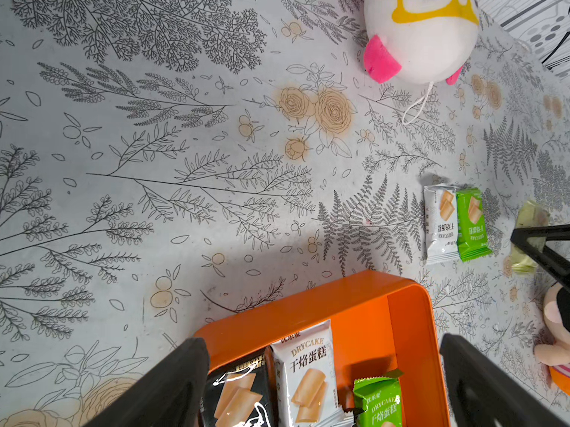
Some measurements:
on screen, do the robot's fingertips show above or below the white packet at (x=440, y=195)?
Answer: below
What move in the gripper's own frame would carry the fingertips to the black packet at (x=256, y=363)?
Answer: 4.2 centimetres to the left; 7.5 centimetres down; 4.2 centimetres forward
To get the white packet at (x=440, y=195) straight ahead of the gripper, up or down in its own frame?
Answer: down
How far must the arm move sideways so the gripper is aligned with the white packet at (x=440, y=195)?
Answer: 13.5 centimetres to the right
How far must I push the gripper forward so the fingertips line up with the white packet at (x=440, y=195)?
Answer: roughly 19.4 centimetres
